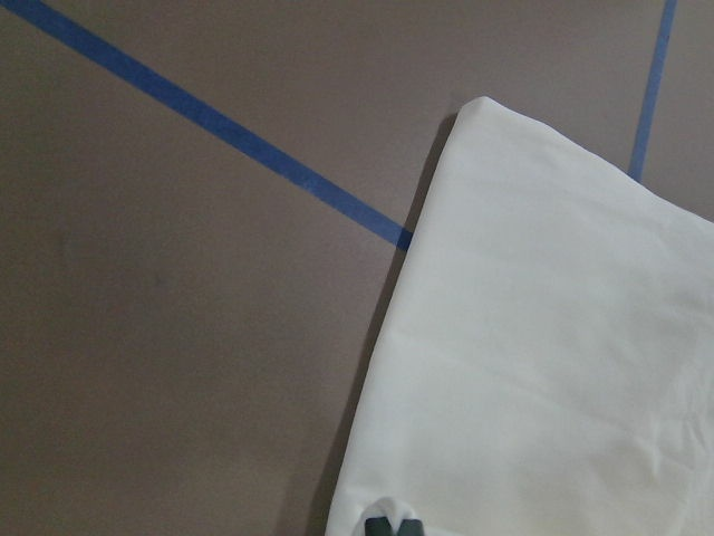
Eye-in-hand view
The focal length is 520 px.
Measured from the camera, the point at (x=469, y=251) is 24.1 centimetres away.
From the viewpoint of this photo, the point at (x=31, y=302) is 17.0 centimetres away.
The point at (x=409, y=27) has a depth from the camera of 26.4 centimetres.
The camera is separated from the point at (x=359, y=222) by 22.4 centimetres.
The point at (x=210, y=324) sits 19.1 centimetres from the camera.
